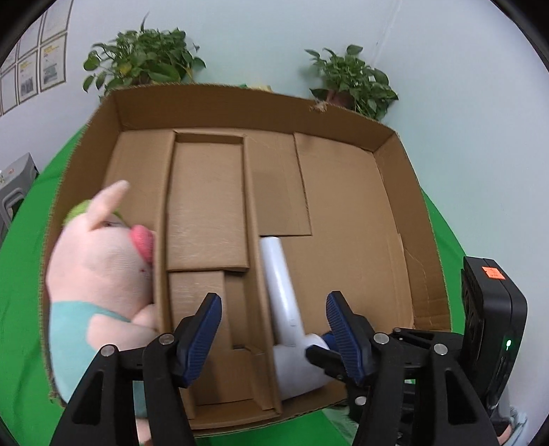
Which has the larger distance to the camera, the point at (133,105) or the point at (238,256)?
The point at (133,105).
Tell me how far into the scene the point at (375,179) sits, measured from the camera. In centimetres, please.
~38.5 cm.
Estimate the real-world distance between the point at (375,179) and the point at (184,147). In centimetres, please.
~34.1 cm.
